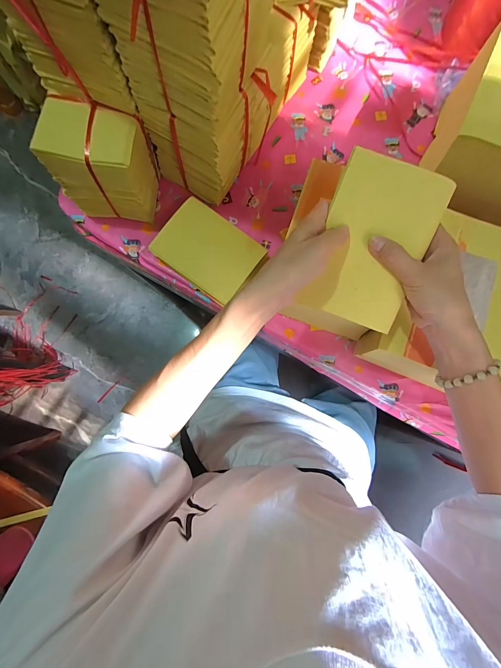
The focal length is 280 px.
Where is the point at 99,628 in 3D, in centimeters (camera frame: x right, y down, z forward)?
(-8.7, 17.0, 16.4)

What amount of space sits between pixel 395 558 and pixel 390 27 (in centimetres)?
86.3

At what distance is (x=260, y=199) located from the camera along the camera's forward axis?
1.674ft

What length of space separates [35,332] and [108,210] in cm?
100.1

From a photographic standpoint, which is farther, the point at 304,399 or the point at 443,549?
the point at 304,399

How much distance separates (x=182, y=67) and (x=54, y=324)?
1208 mm

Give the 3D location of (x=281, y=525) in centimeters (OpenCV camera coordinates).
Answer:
(2.5, 15.2, 22.6)

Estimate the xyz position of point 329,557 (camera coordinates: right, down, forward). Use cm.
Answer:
(5.7, 16.0, 20.4)

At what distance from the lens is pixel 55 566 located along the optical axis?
193 mm

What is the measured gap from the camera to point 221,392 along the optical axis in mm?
611

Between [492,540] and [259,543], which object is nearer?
[259,543]

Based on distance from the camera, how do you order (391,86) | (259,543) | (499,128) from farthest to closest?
(391,86) > (499,128) > (259,543)

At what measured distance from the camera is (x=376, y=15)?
568mm

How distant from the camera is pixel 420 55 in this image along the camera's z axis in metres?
0.555

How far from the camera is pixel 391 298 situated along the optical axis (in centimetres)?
30.8

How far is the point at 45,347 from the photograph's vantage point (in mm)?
1182

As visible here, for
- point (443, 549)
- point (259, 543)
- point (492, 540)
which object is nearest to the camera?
point (259, 543)

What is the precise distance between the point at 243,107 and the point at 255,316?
31.0cm

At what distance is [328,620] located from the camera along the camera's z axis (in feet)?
0.532

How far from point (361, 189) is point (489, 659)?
0.355 meters

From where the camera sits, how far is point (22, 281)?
48.15 inches

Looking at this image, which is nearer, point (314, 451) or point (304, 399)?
point (314, 451)

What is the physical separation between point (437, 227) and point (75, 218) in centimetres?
54.5
